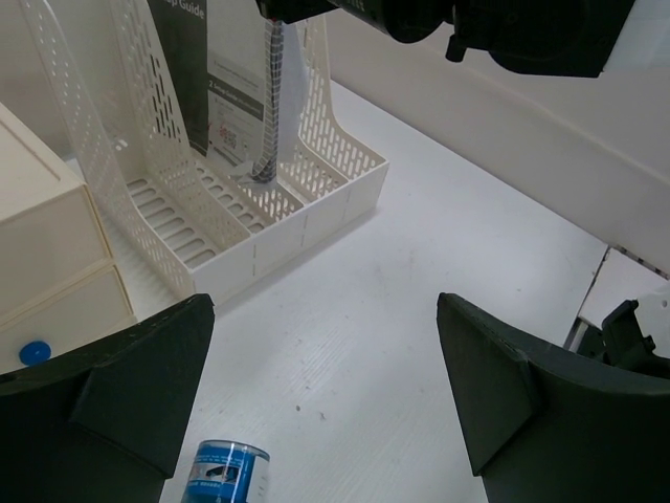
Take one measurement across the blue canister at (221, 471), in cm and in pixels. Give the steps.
Physical span ≈ 6.2 cm
Opposite edges: (191, 471), (267, 471)
Span in pixels = 267 - 191 = 76 px
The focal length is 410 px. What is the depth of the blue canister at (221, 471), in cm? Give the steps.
Distance = focal length * physical span / span in pixels = 410 * 6.2 / 76 = 33.4 cm
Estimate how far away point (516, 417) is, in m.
0.083
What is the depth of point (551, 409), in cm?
6.9
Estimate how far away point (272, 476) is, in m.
0.385
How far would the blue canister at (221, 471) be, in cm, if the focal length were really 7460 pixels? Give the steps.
Distance = focal length * physical span / span in pixels = 7460 * 6.2 / 76 = 608.6 cm
